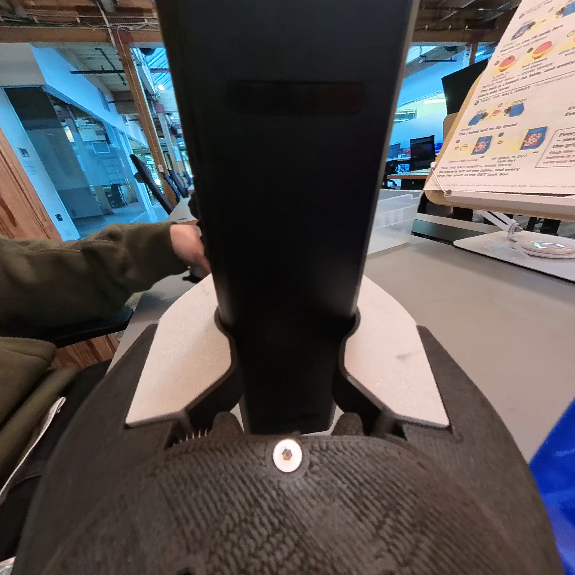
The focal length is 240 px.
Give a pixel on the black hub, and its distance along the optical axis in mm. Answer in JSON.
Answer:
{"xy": [286, 186], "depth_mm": 61}

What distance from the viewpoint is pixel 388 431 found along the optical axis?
2.50 inches

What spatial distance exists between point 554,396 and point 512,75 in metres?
0.46

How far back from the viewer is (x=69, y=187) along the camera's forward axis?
447.3 centimetres

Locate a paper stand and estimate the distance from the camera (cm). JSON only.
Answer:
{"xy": [513, 205], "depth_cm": 32.1}

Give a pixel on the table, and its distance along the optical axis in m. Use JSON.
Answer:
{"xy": [466, 311], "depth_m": 0.284}

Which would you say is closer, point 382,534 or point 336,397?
point 382,534

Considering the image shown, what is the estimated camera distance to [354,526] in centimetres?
4.1

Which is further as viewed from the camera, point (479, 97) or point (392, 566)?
point (479, 97)

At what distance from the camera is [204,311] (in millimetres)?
95

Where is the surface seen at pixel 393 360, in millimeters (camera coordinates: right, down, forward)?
(33, 23, 76)

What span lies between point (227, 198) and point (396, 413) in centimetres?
7.0

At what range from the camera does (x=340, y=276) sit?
0.08 m

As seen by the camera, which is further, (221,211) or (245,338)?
(245,338)

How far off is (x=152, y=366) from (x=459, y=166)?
507mm

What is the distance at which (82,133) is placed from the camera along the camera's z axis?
4.67m

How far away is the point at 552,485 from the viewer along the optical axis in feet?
0.29

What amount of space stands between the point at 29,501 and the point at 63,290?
9.32 inches

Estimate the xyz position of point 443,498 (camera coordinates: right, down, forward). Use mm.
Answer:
(29, 39, 44)

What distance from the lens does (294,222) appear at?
66 millimetres
